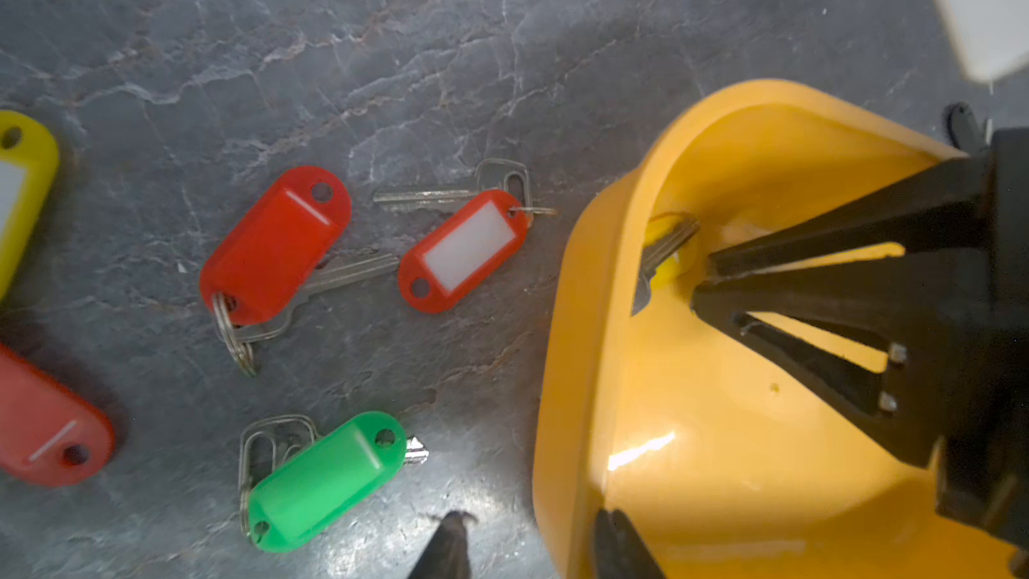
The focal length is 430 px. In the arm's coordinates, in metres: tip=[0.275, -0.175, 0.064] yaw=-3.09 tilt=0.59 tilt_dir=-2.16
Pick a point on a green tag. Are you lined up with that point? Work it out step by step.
Green tag: pixel (352, 461)
Spot straight below the gripper: (468, 437)
Error right in the image ≈ -0.037 m
Error up in the image ≈ 0.000 m
Image right, in the arm's axes = (cos(yaw), sin(yaw)) = (cos(-3.09), sin(-3.09)) = (-0.999, -0.052)
Image up, in the arm's axes = (-sin(yaw), cos(yaw)) = (0.052, -0.999)
Move = error right × image right + error up × image up = -0.037 × (-0.999, -0.052) + 0.000 × (0.052, -0.999) = (0.037, 0.002) m
Target = tip + move = (0.275, -0.175) + (0.037, 0.002) = (0.312, -0.173) m
Length of the move = √(0.037² + 0.002²) = 0.037 m
Lined up (within 0.02 m)? 0.037 ≥ 0.02, so no
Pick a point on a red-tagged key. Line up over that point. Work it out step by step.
Red-tagged key: pixel (266, 256)
Spot straight below the gripper: (468, 437)
Error right in the image ≈ -0.059 m
Error up in the image ≈ 0.058 m
Image right, in the arm's axes = (cos(yaw), sin(yaw)) = (cos(-3.09), sin(-3.09)) = (-0.999, -0.052)
Image up, in the arm's axes = (-sin(yaw), cos(yaw)) = (0.052, -0.999)
Move = error right × image right + error up × image up = -0.059 × (-0.999, -0.052) + 0.058 × (0.052, -0.999) = (0.062, -0.055) m
Target = tip + move = (0.275, -0.175) + (0.062, -0.055) = (0.337, -0.230) m
Length of the move = √(0.062² + (-0.055)²) = 0.083 m
Lined up before moving (within 0.02 m)? 0.083 ≥ 0.02, so no
